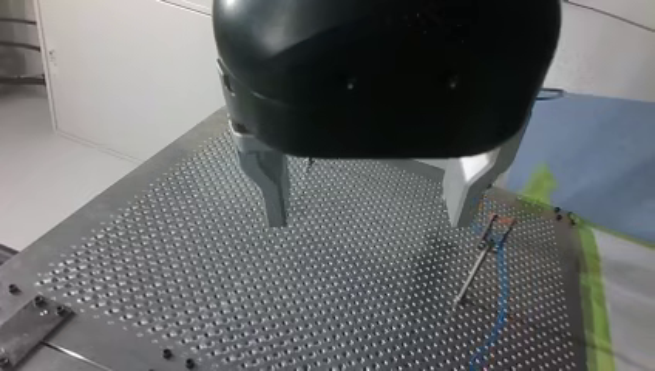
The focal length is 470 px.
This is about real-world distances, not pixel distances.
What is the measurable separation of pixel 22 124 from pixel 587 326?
228.4 cm

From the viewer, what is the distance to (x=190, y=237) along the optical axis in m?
0.719

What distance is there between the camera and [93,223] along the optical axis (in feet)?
2.293

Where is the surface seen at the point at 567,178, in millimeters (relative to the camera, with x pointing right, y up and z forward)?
(605, 56, 1214)

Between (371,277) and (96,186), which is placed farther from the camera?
(96,186)

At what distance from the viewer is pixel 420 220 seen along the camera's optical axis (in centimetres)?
88.4

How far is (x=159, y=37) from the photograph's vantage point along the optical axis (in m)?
1.651

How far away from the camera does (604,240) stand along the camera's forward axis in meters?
0.974

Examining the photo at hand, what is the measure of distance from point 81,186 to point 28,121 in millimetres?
558

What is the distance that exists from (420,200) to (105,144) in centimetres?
157.3

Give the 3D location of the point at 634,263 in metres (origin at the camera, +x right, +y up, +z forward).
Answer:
(0.592, -0.125, 0.925)

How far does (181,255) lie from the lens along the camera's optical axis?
685mm

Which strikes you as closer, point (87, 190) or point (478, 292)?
point (478, 292)

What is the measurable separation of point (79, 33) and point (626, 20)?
181.4 centimetres

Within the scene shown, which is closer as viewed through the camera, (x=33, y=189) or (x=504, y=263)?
(x=504, y=263)

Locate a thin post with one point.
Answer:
[475, 268]

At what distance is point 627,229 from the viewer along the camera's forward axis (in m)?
1.113

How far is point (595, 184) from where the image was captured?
119.1 centimetres
